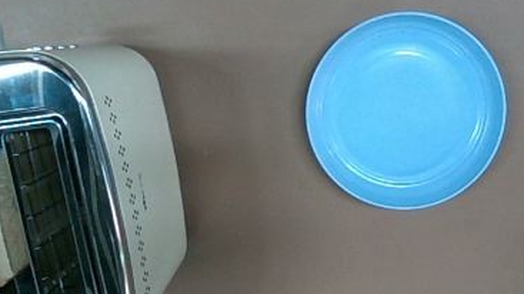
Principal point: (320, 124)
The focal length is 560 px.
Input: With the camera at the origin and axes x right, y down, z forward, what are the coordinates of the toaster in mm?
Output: (-223, 65, 435)
